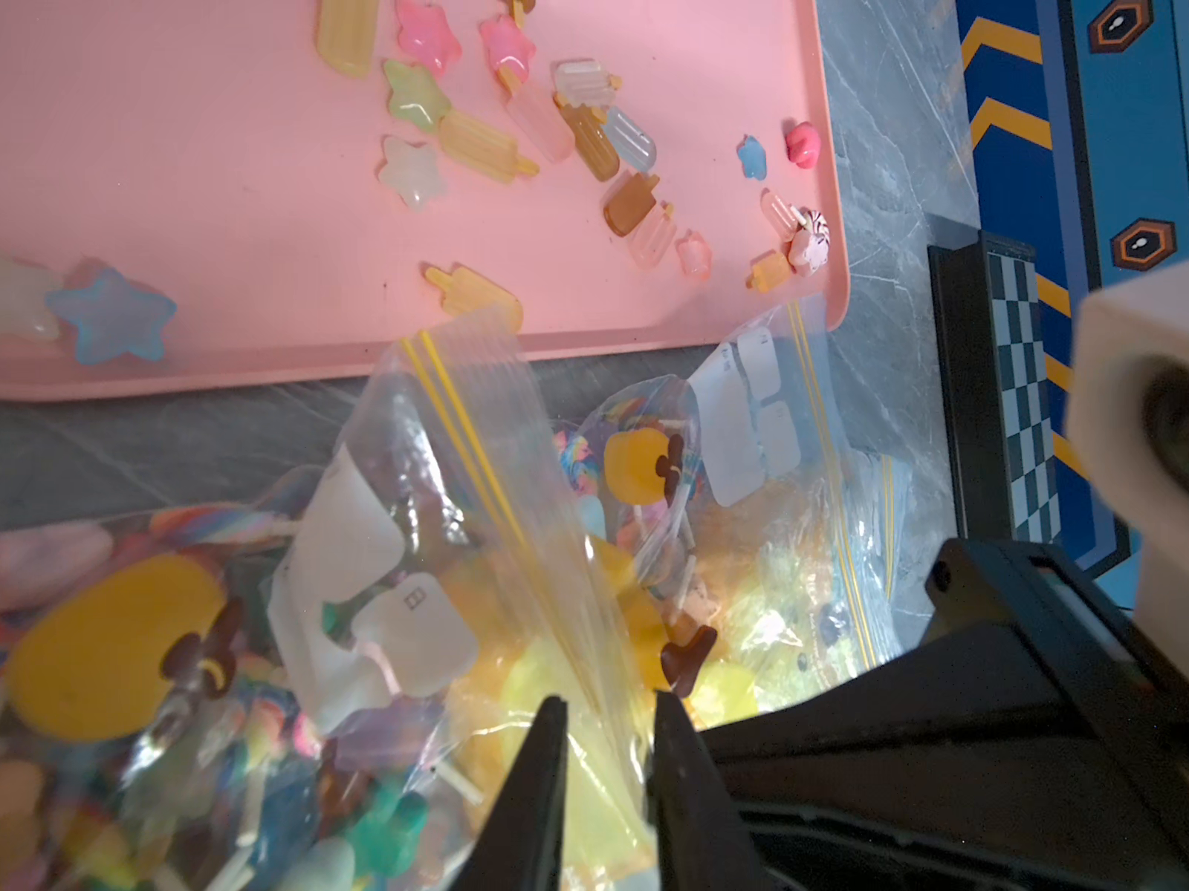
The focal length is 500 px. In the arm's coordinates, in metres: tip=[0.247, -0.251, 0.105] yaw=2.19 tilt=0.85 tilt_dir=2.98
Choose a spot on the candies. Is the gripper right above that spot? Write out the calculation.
Candies: pixel (110, 648)
Where the gripper would land: (447, 624)
Error right in the image ≈ -0.074 m
Error up in the image ≈ 0.016 m (as if seen from straight overhead; perspective puts the point's pixel below the landing spot)
Image right, in the arm's axes = (cos(yaw), sin(yaw)) = (cos(2.19), sin(2.19)) = (-0.580, 0.814)
Image up, in the arm's axes = (-sin(yaw), cos(yaw)) = (-0.814, -0.580)
Move = error right * image right + error up * image up = -0.074 * (-0.580, 0.814) + 0.016 * (-0.814, -0.580) = (0.030, -0.070) m
Goal = tip + move = (0.247, -0.251) + (0.030, -0.070) = (0.277, -0.321) m
Length of the move = sqrt(0.030^2 + (-0.070)^2) = 0.076 m
Lined up (within 0.02 m)? 0.076 >= 0.02, so no
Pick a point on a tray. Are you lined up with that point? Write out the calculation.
Tray: pixel (147, 154)
Where the gripper would land: (447, 624)
Error right in the image ≈ -0.080 m
Error up in the image ≈ 0.118 m
Image right, in the arm's axes = (cos(yaw), sin(yaw)) = (cos(2.19), sin(2.19)) = (-0.580, 0.814)
Image up, in the arm's axes = (-sin(yaw), cos(yaw)) = (-0.814, -0.580)
Move = error right * image right + error up * image up = -0.080 * (-0.580, 0.814) + 0.118 * (-0.814, -0.580) = (-0.050, -0.134) m
Goal = tip + move = (0.247, -0.251) + (-0.050, -0.134) = (0.197, -0.385) m
Length of the move = sqrt((-0.050)^2 + (-0.134)^2) = 0.143 m
Lined up (within 0.02 m)? 0.143 >= 0.02, so no
